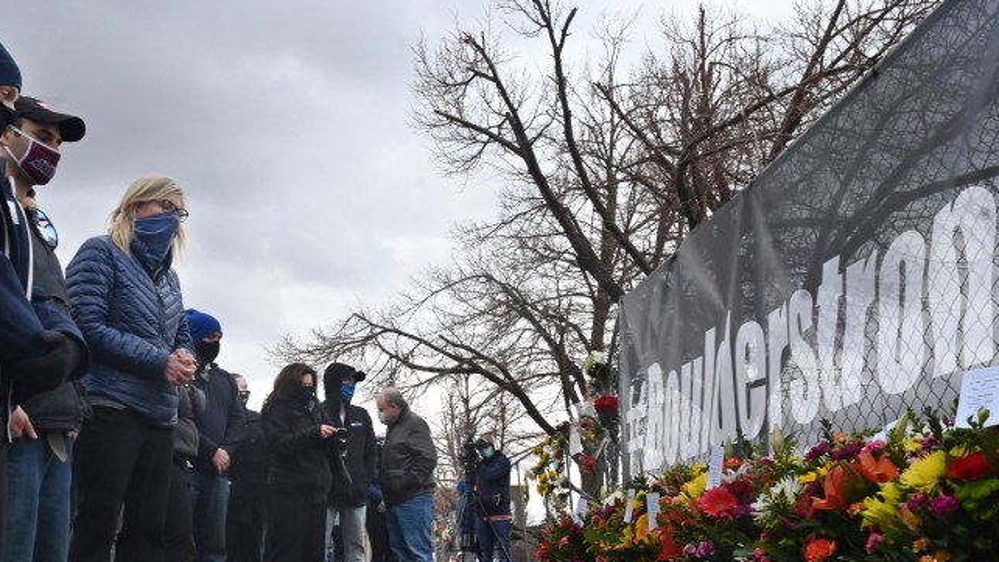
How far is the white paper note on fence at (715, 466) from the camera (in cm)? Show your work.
Edge pixels: (717, 442), (714, 488)
Real size ≈ 19.1 cm
Apparent size = √((717 − 714)² + (488 − 442)²) = 46 px
Focal length ≈ 1140 px
Depth = focal length × real size / apparent size = 1140 × 19.1 / 46 = 473.3 cm
